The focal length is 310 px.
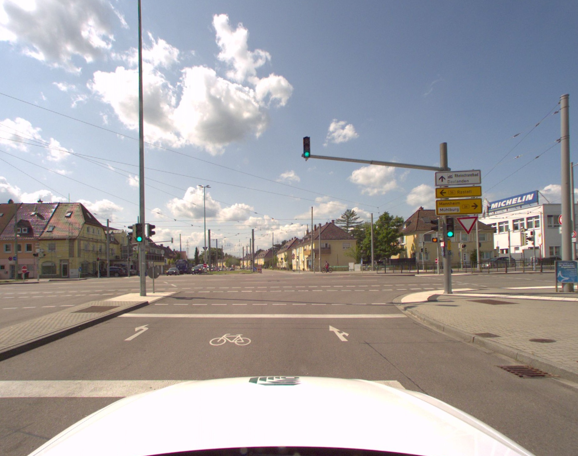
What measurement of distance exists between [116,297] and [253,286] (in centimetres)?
699

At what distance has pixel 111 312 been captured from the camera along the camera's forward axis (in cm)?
802

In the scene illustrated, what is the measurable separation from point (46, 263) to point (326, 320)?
54.5m

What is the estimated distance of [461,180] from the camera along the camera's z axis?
13395 millimetres

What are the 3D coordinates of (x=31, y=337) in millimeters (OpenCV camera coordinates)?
(-4815, 2007, 5282)

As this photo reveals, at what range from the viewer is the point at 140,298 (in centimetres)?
1192

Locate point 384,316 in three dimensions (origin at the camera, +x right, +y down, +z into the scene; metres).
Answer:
(2.63, 2.45, 8.52)

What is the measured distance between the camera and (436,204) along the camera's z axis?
13.4 meters

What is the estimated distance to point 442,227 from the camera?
135 feet

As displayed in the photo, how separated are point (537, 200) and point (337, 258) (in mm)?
34396

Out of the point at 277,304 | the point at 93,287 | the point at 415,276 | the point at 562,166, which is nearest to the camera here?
the point at 277,304

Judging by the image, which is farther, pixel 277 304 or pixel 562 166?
pixel 562 166

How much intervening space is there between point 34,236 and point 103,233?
34.6ft

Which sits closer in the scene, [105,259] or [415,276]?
[415,276]

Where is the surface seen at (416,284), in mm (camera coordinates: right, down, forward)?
(7086, 3169, 17453)

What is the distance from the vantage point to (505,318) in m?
7.38

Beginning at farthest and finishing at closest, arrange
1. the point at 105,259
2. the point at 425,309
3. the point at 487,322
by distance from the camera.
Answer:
the point at 105,259 > the point at 425,309 > the point at 487,322

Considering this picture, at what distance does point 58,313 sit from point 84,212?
173ft

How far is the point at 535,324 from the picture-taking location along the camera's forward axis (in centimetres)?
664

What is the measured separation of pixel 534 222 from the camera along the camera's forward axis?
5554 centimetres

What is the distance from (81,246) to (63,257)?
10.2ft

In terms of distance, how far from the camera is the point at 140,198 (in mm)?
13385

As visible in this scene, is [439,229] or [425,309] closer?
[425,309]
